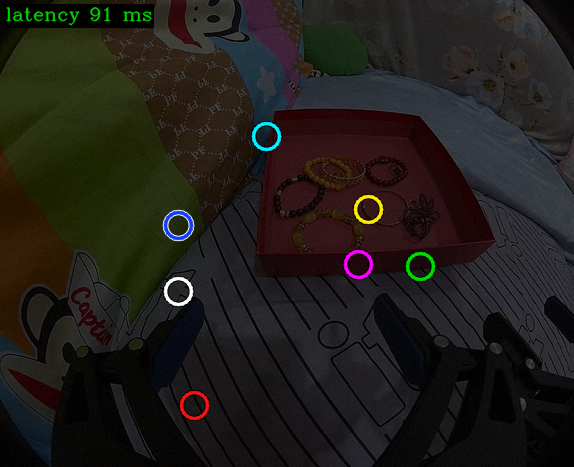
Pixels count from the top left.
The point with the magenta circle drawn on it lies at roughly 18.2 cm from the camera.
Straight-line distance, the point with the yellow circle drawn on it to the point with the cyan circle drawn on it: 19.5 cm.
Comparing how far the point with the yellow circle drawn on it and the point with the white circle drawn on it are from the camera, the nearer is the point with the white circle drawn on it.
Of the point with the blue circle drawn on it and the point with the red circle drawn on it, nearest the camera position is the point with the red circle drawn on it.
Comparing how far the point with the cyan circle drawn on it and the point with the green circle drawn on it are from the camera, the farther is the point with the cyan circle drawn on it.
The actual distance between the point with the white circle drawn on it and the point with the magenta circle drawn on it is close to 17.0 cm.
